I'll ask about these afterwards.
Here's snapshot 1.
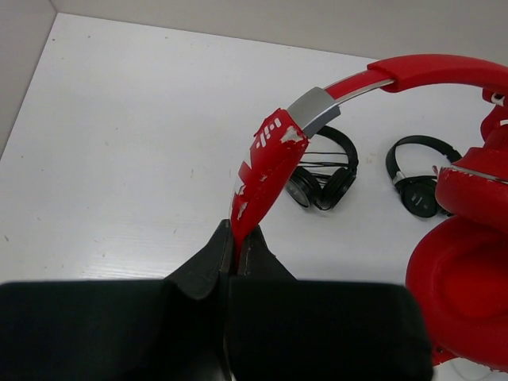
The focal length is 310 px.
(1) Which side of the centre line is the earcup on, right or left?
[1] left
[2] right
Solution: 2
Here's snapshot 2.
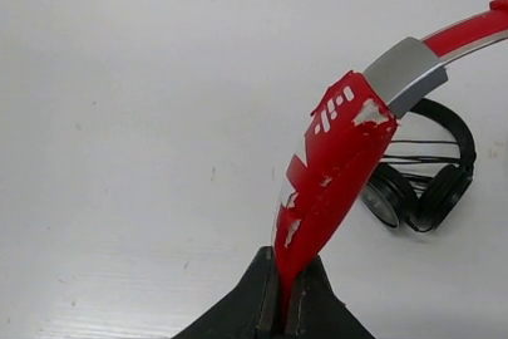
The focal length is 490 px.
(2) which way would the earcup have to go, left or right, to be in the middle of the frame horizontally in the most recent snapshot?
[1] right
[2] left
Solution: 2
